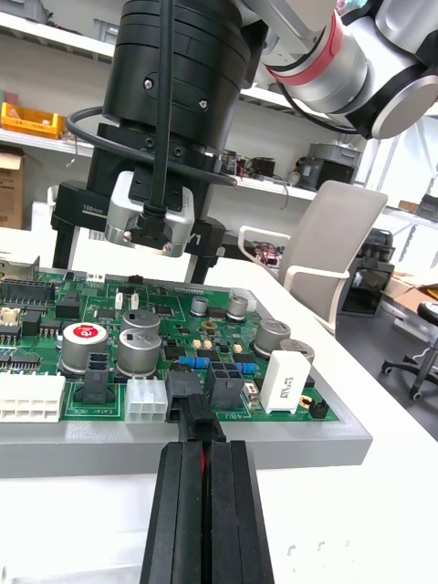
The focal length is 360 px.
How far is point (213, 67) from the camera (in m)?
0.203
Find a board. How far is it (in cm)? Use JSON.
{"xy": [91, 297], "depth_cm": 21.9}
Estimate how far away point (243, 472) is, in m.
0.092
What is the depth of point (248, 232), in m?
1.676
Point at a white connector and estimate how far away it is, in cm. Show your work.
Pixel: (17, 398)
Endpoints: (32, 374), (32, 422)
Apparent size = 422 - 374 = 48 px
True size: about 1.6 cm
Distance = focal length * true size / apparent size = 360 * 1.6 / 48 = 12.0 cm
